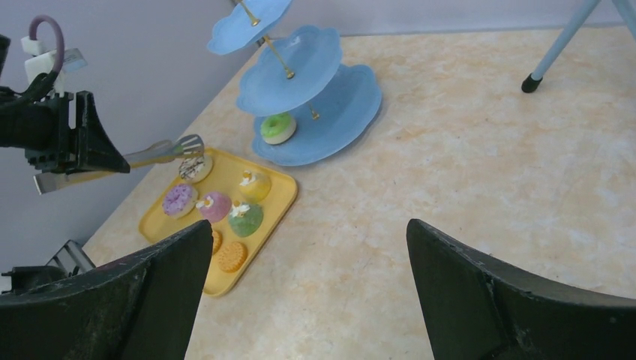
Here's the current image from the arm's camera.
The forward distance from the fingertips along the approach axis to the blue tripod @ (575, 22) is 27.9 centimeters.
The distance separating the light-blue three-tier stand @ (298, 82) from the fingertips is 41.3 centimeters.
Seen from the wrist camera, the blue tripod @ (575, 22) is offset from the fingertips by 28.7 centimeters right.
